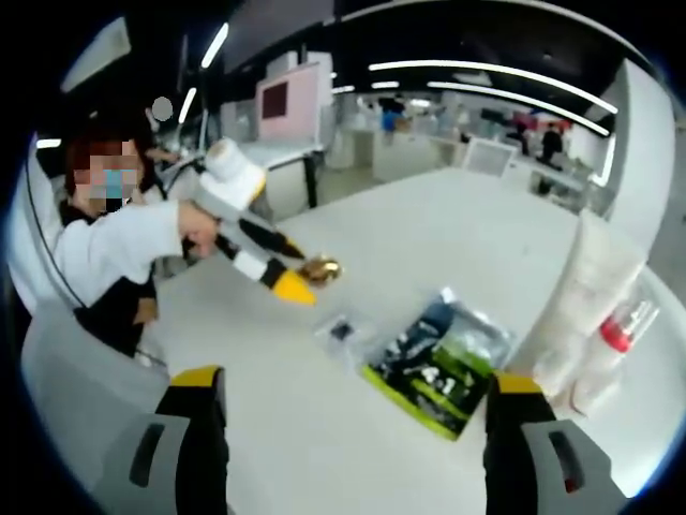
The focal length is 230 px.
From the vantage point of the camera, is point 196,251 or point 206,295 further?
point 206,295

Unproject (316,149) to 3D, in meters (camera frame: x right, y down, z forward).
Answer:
(-0.100, -0.291, 0.503)

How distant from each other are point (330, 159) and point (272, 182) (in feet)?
6.101

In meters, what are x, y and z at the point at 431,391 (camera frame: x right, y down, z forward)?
(0.070, 0.116, 0.185)

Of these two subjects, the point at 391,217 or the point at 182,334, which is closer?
the point at 182,334

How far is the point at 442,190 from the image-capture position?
645 millimetres

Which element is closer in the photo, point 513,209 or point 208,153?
point 208,153

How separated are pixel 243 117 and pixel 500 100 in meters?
4.246

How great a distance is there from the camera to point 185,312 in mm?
266

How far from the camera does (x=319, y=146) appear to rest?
51.0 centimetres

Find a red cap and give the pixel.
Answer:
(613, 337)

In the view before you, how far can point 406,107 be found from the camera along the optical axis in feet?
9.243

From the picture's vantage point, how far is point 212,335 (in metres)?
0.239

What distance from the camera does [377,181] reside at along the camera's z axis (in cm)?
273.6

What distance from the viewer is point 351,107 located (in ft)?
10.052

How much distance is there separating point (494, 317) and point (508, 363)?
0.098 metres

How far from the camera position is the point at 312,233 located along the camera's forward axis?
1.421ft

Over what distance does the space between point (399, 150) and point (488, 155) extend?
126.7cm
